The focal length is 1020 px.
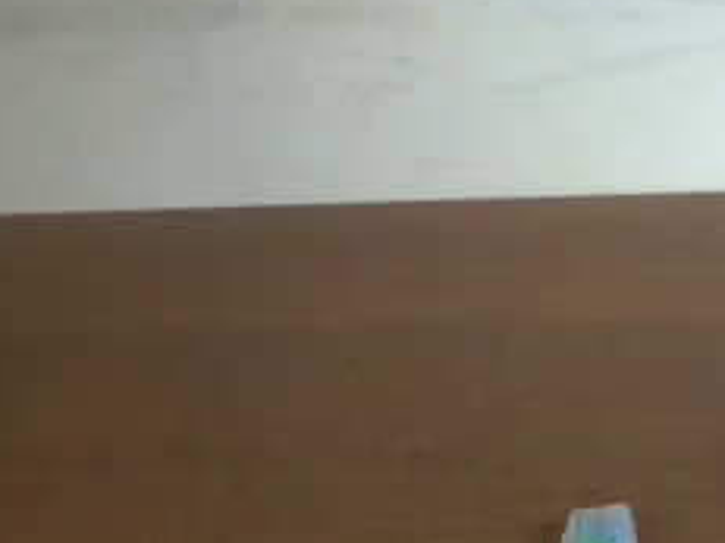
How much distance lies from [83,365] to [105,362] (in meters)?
0.011

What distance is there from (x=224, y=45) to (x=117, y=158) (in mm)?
104

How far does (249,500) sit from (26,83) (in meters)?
0.359

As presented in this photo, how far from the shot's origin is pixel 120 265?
588 millimetres

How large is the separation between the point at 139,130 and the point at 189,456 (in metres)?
0.284

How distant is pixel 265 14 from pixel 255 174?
10.0 cm

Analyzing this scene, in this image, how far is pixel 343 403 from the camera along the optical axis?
1.451 ft

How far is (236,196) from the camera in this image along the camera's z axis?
651 mm

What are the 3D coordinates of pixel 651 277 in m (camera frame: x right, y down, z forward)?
(0.147, 0.004, 0.525)

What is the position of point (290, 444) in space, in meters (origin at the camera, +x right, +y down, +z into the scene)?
(-0.030, 0.072, 0.419)

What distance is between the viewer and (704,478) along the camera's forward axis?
378 mm

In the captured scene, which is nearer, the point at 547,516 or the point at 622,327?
the point at 547,516

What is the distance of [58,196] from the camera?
665 mm

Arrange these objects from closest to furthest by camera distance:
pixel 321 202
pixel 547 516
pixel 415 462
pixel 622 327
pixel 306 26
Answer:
pixel 547 516
pixel 415 462
pixel 622 327
pixel 306 26
pixel 321 202

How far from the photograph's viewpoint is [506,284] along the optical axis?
1.739 ft

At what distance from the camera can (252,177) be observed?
0.644 m

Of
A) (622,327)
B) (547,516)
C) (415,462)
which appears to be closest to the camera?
(547,516)

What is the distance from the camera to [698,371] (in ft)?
1.457

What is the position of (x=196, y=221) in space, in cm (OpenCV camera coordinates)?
(-10.4, -3.1, 63.6)

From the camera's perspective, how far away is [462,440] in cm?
41.2

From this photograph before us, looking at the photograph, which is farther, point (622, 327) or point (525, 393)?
point (622, 327)

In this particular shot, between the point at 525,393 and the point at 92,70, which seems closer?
the point at 525,393

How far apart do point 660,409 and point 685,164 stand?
0.234 m
